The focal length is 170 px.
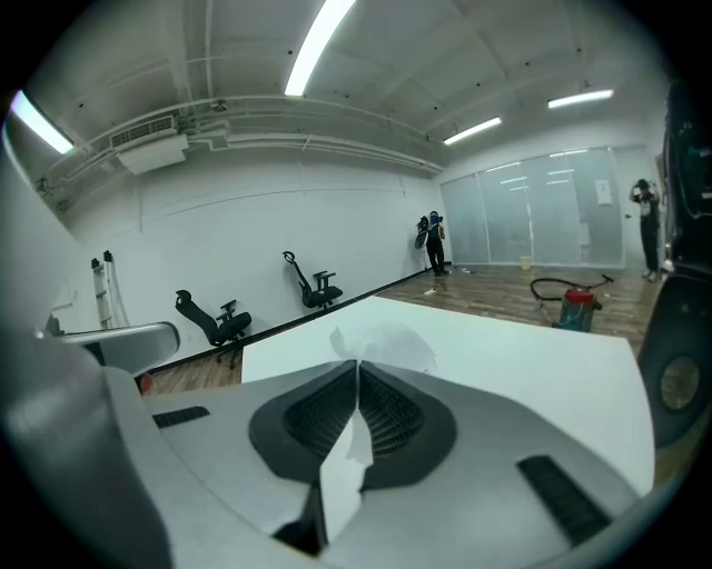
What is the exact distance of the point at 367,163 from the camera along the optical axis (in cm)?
300.0

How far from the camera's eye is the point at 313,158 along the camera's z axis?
247.4cm

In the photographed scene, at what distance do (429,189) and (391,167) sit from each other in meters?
1.33

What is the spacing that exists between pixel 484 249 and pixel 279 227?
4372 mm

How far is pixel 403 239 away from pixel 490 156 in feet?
9.43

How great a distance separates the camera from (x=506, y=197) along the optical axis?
270.3 cm

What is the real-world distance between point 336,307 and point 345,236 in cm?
122.4

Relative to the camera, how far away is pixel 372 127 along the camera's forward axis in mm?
2636

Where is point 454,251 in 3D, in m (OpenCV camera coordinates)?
(2.598, -0.803, 4.159)

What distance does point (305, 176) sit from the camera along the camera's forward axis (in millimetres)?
2442

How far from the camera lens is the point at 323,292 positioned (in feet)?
7.90

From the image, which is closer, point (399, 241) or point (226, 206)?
point (226, 206)

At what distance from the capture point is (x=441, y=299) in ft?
7.53

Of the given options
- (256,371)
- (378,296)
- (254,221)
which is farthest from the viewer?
(378,296)

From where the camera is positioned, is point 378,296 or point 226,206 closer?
point 226,206

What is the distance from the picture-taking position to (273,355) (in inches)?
17.33

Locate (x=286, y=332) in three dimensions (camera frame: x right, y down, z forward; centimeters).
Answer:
(-26.8, 19.3, 58.7)
